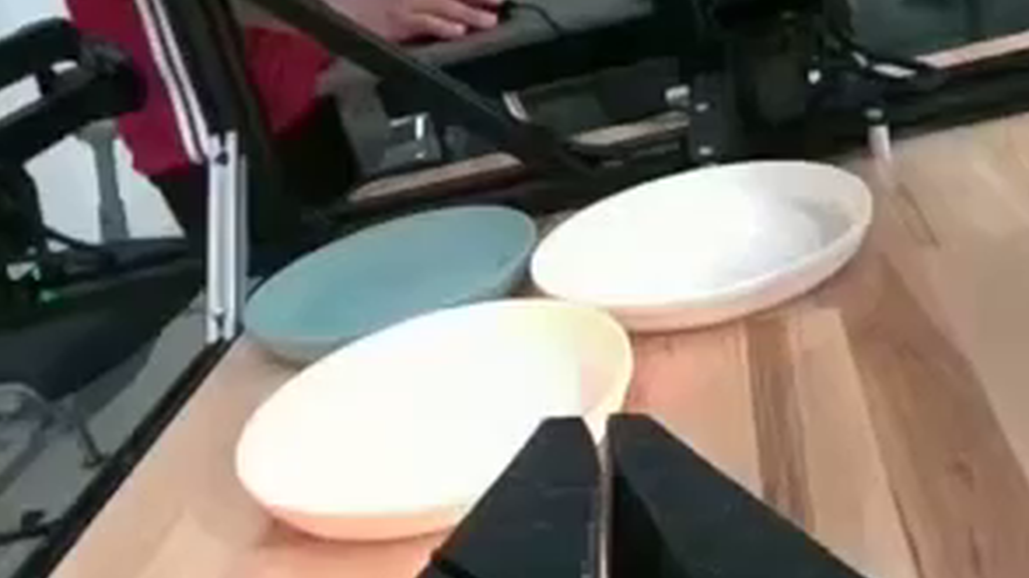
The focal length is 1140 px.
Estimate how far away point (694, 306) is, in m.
0.546
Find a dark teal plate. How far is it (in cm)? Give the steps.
Location: (442, 260)
Edge pixels: (246, 326), (535, 230)
Apparent span = sqrt((535 - 246)**2 + (326 - 230)**2) = 305 px
Real span ~ 18.8 cm
Depth = focal length * real span / apparent span = 1140 * 18.8 / 305 = 70.3 cm
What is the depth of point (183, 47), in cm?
77.2
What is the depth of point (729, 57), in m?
0.732
